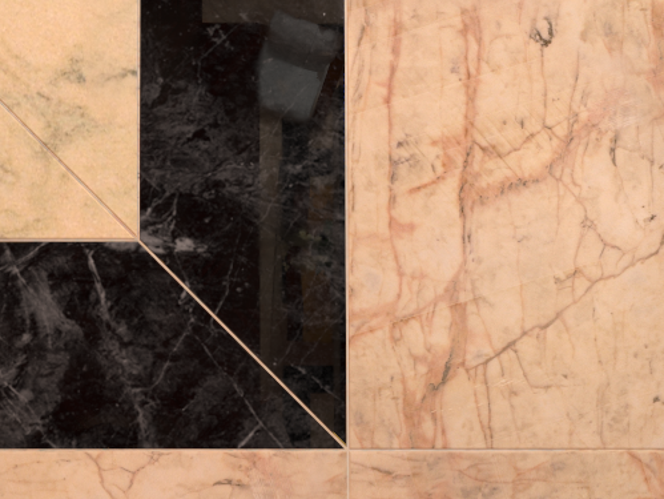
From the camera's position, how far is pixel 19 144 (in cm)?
127

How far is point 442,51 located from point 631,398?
435 millimetres

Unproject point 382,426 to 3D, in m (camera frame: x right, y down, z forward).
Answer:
(0.05, 0.19, 1.31)

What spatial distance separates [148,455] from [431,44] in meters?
0.55

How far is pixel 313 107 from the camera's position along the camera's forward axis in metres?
1.31

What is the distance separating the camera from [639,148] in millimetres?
1349

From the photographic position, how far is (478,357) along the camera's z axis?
132cm

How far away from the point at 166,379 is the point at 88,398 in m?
0.09

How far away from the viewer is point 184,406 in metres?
1.29

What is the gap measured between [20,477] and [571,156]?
2.30ft

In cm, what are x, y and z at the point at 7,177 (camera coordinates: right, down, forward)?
(-36, -8, 127)

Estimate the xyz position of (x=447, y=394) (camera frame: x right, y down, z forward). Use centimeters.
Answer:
(13, 16, 132)

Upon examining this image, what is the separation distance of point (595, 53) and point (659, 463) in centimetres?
46

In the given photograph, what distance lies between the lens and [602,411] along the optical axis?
1.34 metres

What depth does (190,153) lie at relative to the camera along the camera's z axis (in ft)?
4.24

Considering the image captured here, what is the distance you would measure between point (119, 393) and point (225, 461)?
0.45 feet

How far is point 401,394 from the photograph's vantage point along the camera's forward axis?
1311 mm

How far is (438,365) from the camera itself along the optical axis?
51.8 inches
